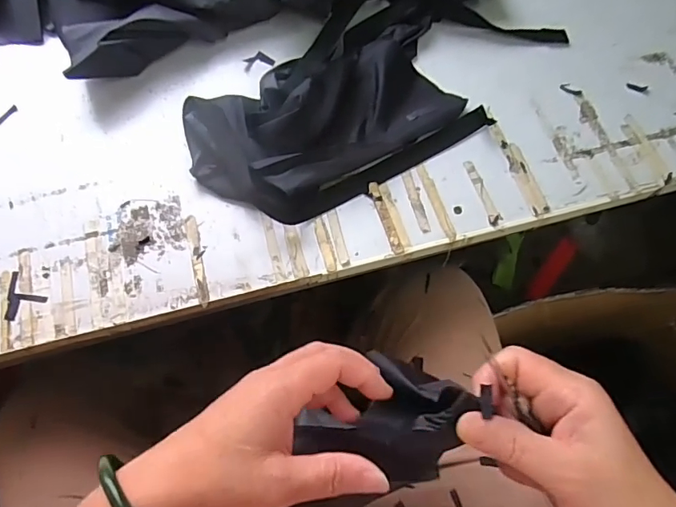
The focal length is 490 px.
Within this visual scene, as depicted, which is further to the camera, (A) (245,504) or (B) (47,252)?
(B) (47,252)

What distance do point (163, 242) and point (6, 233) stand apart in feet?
0.473

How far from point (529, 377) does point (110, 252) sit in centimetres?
35.6

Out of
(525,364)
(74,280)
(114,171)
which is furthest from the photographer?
(114,171)

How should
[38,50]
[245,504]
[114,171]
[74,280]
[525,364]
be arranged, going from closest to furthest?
[245,504]
[525,364]
[74,280]
[114,171]
[38,50]

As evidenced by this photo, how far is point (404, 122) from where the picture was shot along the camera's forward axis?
0.494 meters

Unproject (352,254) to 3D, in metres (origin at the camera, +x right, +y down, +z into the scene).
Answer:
(0.012, 0.001, 0.447)

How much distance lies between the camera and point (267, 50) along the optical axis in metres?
0.527

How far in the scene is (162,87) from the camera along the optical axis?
503 mm

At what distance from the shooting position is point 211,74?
0.514 m

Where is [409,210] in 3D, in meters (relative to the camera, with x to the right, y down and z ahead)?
(0.066, -0.041, 0.467)

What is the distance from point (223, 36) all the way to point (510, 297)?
2.506 feet

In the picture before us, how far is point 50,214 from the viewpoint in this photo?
17.45 inches

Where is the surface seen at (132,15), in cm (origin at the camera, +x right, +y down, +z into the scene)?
(-20.8, -23.9, 48.2)

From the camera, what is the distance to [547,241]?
3.446ft

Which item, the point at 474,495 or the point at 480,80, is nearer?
the point at 474,495

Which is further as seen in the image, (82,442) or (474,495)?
(82,442)

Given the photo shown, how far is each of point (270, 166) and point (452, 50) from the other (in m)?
0.252

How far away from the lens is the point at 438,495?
44.1cm

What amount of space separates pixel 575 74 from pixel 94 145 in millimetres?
502

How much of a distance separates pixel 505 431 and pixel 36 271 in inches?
15.72

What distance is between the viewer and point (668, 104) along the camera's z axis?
526 millimetres

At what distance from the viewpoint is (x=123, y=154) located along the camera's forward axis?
18.72 inches
